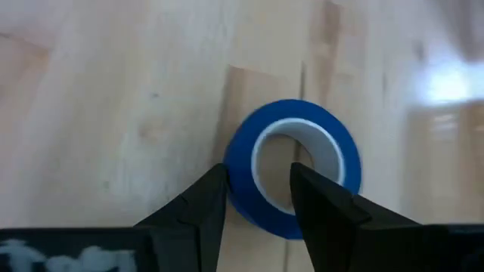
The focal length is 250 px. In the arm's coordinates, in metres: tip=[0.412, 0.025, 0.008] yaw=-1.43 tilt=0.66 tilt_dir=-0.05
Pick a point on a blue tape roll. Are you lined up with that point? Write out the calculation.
Blue tape roll: at (241, 162)
Where the gripper would land if lowered vertically: (264, 177)
Offset right in the image ≈ -0.010 m
Offset up in the image ≈ 0.006 m
Image right, in the arm's axes = (cos(yaw), sin(yaw)) = (cos(-1.43), sin(-1.43)) = (0.140, -0.990)
Image up, in the arm's axes = (-sin(yaw), cos(yaw)) = (0.990, 0.140)
Move = offset right * image right + offset up * image up = -0.010 * (0.140, -0.990) + 0.006 * (0.990, 0.140) = (0.005, 0.011) m
Goal = tip + move = (0.412, 0.025) + (0.005, 0.011) = (0.417, 0.036) m
Length of the move = sqrt(0.005^2 + 0.011^2) = 0.012 m
Lined up (within 0.02 m)? 0.012 < 0.02, so yes
